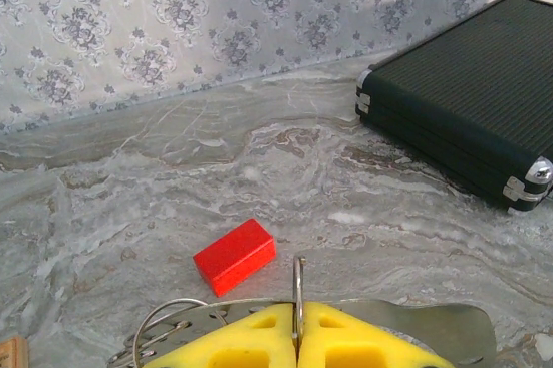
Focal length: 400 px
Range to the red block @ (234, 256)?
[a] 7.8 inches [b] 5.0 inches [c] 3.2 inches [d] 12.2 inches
[d] 12.2 inches

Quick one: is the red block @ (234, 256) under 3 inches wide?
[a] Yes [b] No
[a] Yes

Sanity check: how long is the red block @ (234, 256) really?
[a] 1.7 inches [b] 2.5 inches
[b] 2.5 inches

